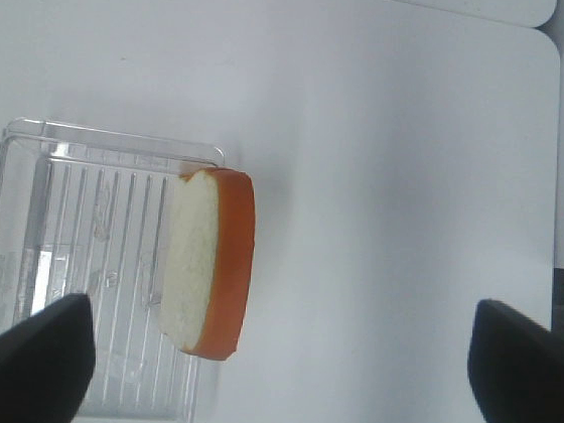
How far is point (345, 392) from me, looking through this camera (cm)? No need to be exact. I'd say 38 cm.
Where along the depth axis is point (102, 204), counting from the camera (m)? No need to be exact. The depth is 0.35 m.
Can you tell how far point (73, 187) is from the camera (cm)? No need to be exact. Point (73, 187) sits about 35 cm away.
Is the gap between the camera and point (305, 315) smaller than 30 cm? No
